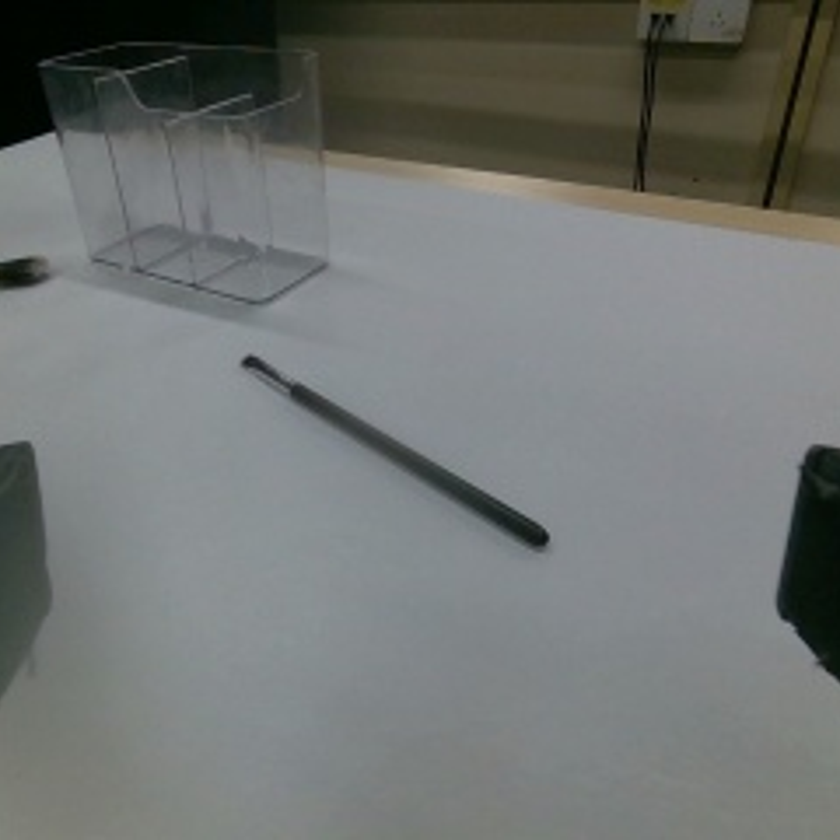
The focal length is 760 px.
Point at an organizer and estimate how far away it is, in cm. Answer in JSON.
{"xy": [187, 120], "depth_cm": 31.7}
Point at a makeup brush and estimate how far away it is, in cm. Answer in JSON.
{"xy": [19, 271], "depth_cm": 38.8}
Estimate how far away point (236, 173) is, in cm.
31.8
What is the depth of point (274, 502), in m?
0.238
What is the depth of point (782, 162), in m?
1.300
